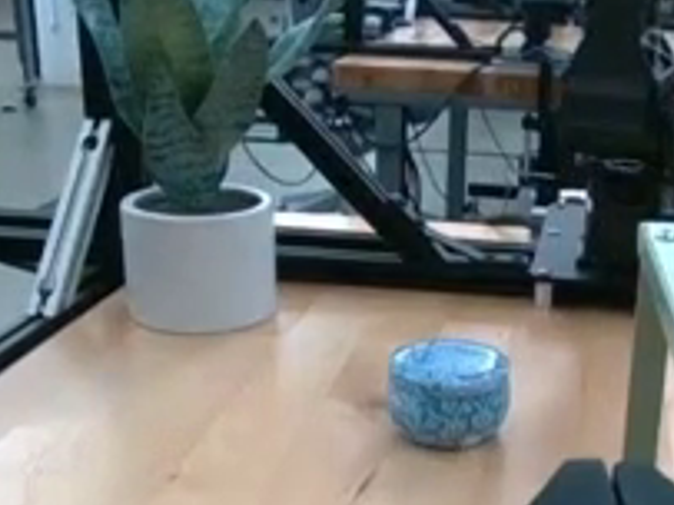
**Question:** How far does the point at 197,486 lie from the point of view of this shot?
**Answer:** approximately 50.3 cm

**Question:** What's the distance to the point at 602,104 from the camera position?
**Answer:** approximately 70.1 cm

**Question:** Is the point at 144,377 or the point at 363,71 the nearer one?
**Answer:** the point at 144,377

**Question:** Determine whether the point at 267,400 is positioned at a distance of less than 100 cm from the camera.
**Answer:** yes

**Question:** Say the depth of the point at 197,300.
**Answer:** approximately 68.7 cm

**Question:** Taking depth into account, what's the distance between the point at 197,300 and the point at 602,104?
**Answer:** approximately 28.9 cm

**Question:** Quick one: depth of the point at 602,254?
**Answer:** approximately 74.4 cm

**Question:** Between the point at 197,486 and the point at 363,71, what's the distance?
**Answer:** approximately 156.1 cm

